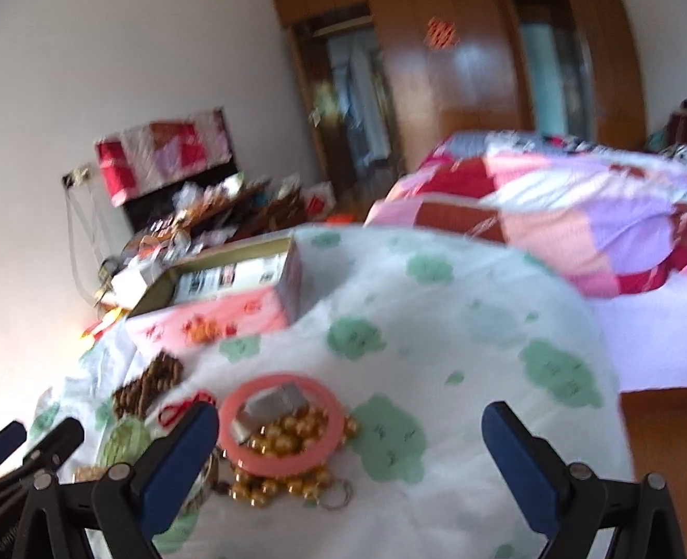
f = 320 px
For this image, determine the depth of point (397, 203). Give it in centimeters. 68.3 cm
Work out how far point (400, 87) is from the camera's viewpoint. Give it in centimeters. 263.0 cm
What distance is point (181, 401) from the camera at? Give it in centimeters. 23.5 cm
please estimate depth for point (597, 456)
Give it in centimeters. 10.8 cm
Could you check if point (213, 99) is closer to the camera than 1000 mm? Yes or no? No
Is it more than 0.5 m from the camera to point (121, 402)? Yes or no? No
